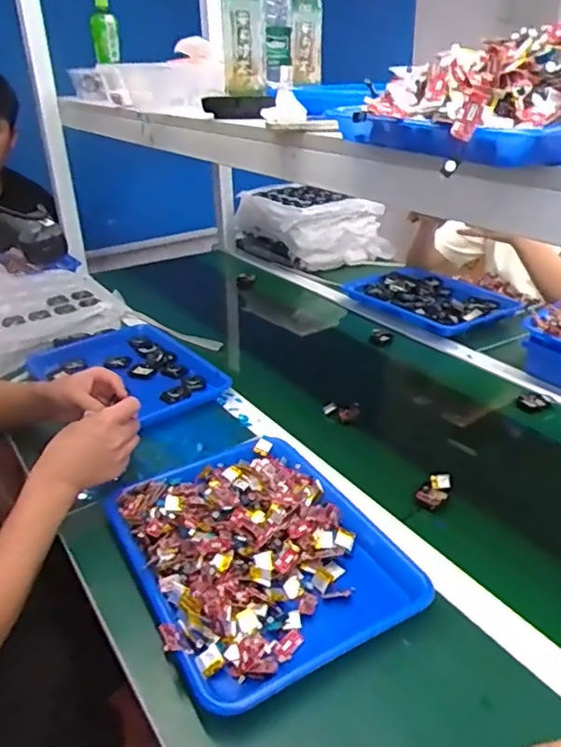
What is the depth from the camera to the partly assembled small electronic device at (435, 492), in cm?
75.3
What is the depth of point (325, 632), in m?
0.64
